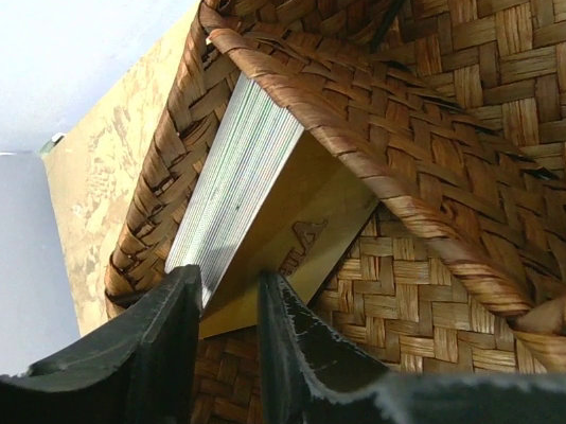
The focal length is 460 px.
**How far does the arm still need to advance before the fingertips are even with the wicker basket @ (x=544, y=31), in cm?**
About 3.3 cm along the axis.

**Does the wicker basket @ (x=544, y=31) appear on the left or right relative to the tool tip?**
Pretty sure it's right.

